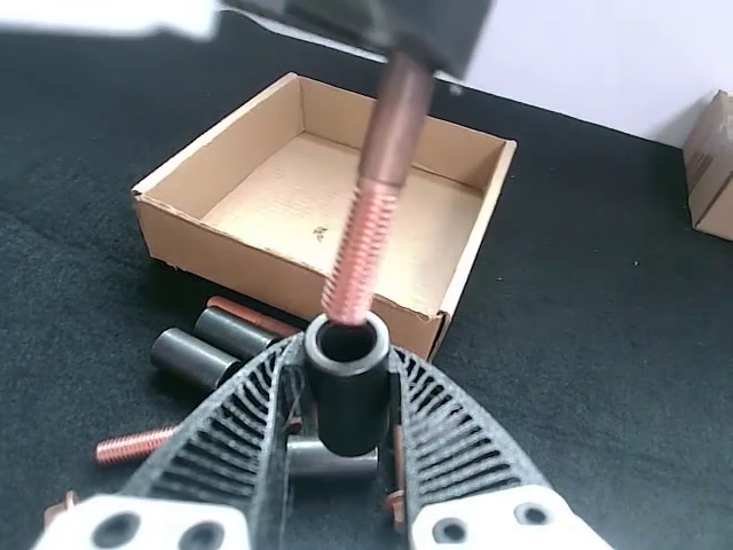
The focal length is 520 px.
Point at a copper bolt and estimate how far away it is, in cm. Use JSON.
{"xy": [406, 88], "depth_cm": 8.7}
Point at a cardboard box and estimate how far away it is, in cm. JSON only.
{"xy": [708, 146], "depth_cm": 37.0}
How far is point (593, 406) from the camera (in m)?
0.240
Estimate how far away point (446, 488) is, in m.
0.084
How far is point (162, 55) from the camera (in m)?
0.428
